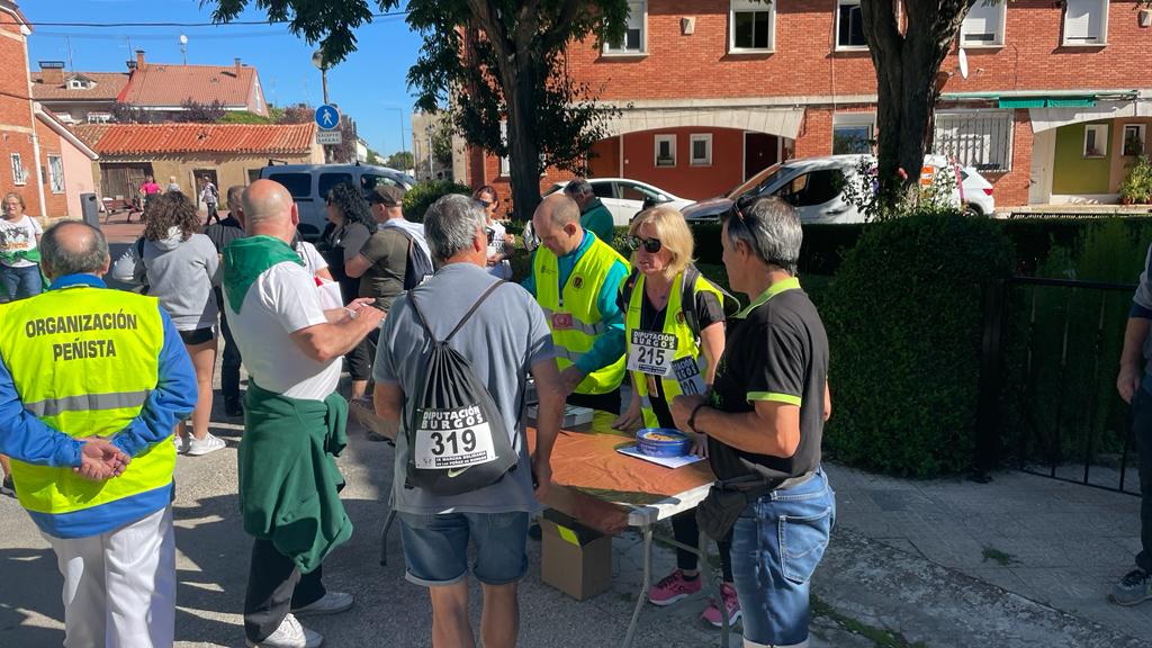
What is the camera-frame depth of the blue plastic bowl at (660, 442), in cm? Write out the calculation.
Opposite edges: (635, 443), (691, 443)
Real span across the line of sight ≈ 22.2 cm
Span in the image = 691 - 635 = 56 px
Focal length ≈ 810 px
Depth = focal length * real span / span in the image = 810 * 22.2 / 56 = 321.1 cm
